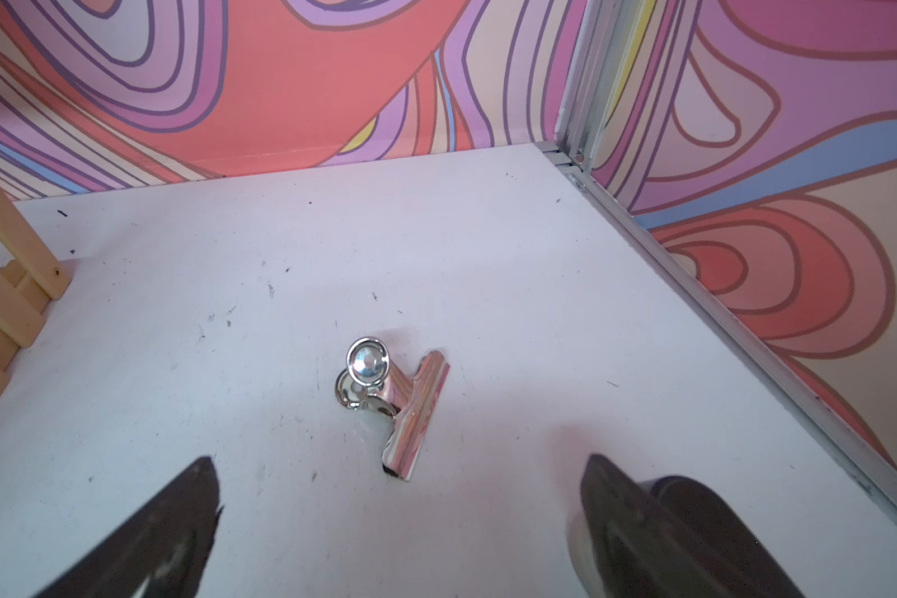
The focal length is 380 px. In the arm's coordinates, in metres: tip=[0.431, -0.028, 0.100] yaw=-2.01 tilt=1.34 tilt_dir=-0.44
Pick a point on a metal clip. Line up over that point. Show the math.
Metal clip: at (374, 386)
Spot straight below the gripper: (406, 578)
Gap right in the image ≈ -0.016 m
Gap up in the image ≈ 0.070 m
Image right, in the arm's axes = (cos(yaw), sin(yaw)) = (cos(-2.01), sin(-2.01)) = (-0.425, -0.905)
Image up, in the arm's axes = (-sin(yaw), cos(yaw)) = (0.905, -0.425)
Move = gap right × image right + gap up × image up = -0.016 × (-0.425, -0.905) + 0.070 × (0.905, -0.425) = (0.070, -0.015) m
Target = tip + move = (0.431, -0.028) + (0.070, -0.015) = (0.501, -0.043) m
Distance to move = √(0.070² + (-0.015)²) = 0.072 m
Lined up already (within 0.02 m)? 0.072 ≥ 0.02, so no
